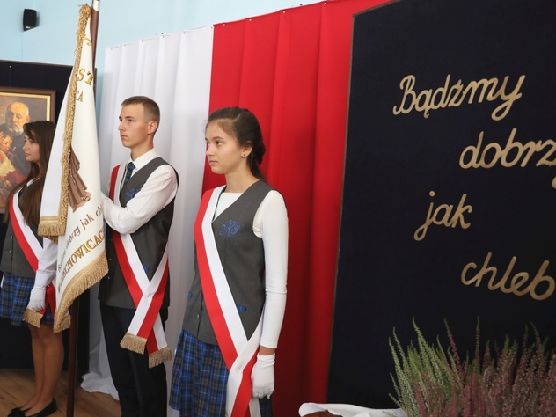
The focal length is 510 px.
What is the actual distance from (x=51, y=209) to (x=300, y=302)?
1055 mm

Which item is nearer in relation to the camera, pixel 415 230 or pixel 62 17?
pixel 415 230

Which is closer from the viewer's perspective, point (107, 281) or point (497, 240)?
point (497, 240)

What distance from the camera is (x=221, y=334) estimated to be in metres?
1.63

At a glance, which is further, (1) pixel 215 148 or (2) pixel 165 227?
(2) pixel 165 227

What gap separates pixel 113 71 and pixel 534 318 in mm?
2663

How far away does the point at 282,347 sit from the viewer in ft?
6.88

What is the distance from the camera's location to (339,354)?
4.97 feet

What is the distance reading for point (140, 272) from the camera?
2.03 metres

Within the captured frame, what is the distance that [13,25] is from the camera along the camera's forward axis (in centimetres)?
430

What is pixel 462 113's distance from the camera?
1228 millimetres

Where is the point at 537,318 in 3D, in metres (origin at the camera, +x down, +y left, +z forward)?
(0.23, -0.53, 1.07)

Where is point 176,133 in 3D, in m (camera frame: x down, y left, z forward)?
(-0.38, 0.51, 2.57)

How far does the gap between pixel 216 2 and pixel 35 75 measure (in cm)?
118

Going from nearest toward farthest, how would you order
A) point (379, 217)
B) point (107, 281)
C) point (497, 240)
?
point (497, 240)
point (379, 217)
point (107, 281)

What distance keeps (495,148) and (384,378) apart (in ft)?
2.15

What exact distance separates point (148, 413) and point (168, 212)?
2.76 feet

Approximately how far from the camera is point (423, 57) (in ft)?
4.34

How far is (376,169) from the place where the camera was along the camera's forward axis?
56.7 inches

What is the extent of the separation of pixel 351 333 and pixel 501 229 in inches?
21.3

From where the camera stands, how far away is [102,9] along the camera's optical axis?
3.24m

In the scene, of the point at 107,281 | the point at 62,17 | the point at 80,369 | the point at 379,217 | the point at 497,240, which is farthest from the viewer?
the point at 62,17

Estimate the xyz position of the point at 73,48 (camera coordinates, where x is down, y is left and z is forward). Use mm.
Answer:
(-1161, 1487, 3679)
